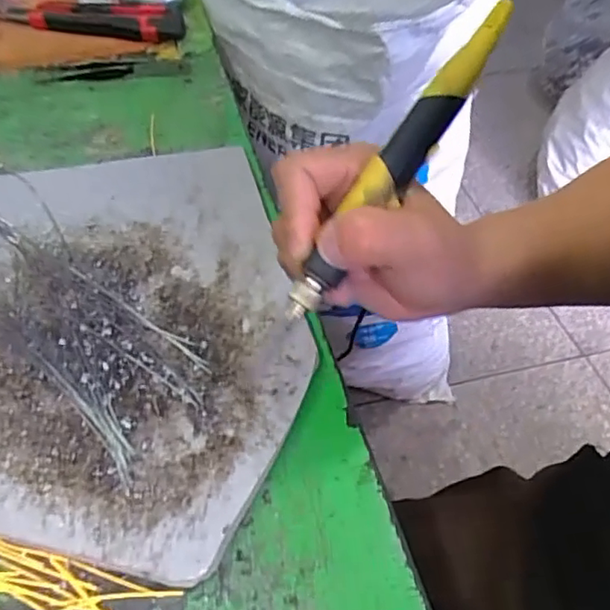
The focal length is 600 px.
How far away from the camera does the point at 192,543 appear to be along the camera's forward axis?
240 mm

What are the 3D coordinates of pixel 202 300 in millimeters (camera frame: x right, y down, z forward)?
(-57, -3, 327)

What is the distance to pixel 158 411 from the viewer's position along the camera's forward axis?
0.280 m

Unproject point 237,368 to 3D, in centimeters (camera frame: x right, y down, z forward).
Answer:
(-3.4, 3.2, 29.8)

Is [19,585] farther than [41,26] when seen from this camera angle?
No

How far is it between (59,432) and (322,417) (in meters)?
0.125

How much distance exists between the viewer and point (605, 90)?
1333 millimetres

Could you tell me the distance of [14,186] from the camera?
38.6 centimetres

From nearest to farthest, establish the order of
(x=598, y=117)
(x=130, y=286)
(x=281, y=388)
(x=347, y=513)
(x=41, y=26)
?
(x=347, y=513) < (x=281, y=388) < (x=130, y=286) < (x=41, y=26) < (x=598, y=117)

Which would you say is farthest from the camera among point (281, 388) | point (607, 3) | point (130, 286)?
point (607, 3)

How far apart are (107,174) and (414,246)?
24.7cm

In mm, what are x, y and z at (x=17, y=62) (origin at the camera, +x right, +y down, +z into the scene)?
(-251, -211, 521)

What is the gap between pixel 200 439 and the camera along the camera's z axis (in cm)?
27.2

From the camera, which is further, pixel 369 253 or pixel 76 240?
pixel 76 240

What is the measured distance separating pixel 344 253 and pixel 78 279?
175 mm

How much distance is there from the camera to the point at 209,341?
0.308 m

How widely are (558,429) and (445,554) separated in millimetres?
851

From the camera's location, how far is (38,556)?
9.60 inches

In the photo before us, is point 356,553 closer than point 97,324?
Yes

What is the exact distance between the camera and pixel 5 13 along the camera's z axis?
0.562 meters

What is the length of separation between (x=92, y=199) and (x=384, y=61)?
26.0 centimetres

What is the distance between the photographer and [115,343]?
30.4 cm

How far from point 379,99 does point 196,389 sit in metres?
0.337
